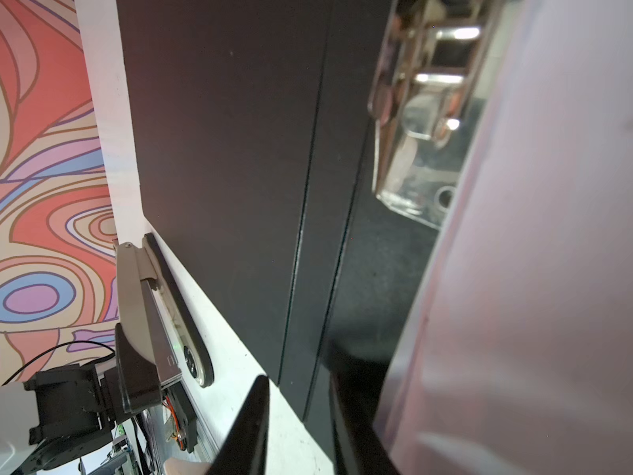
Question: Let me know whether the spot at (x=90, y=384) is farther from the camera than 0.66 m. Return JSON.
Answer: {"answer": false}

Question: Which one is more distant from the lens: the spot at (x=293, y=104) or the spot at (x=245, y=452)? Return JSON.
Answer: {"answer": "spot at (x=293, y=104)"}

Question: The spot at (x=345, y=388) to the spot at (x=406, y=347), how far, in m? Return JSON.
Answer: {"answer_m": 0.023}

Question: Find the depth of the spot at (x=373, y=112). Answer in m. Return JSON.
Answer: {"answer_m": 0.068}

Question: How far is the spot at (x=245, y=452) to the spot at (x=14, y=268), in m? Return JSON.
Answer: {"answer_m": 0.629}

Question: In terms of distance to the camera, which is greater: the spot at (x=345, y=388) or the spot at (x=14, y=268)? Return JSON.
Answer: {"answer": "spot at (x=14, y=268)"}

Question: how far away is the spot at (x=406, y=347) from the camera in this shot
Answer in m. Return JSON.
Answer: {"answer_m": 0.076}

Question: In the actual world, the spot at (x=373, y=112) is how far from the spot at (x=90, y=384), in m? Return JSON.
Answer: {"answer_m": 0.400}

